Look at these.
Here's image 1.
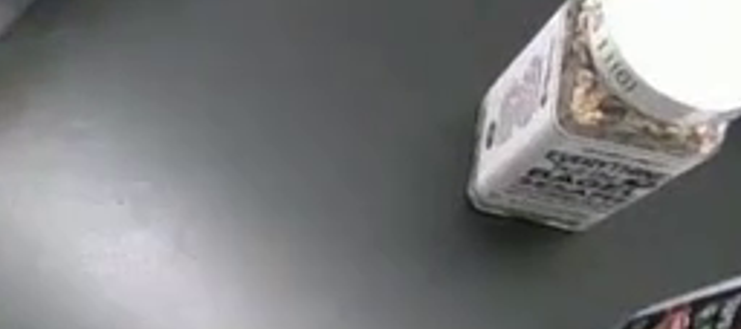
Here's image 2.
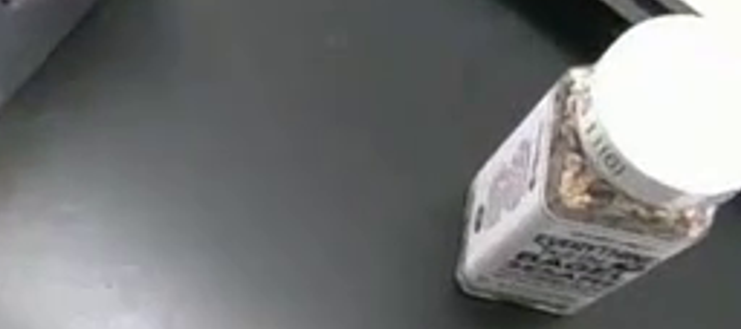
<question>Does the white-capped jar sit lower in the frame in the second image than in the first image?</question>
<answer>yes</answer>
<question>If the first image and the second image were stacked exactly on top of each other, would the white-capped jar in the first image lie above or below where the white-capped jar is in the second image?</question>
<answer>above</answer>
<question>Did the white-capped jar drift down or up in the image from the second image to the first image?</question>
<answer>up</answer>
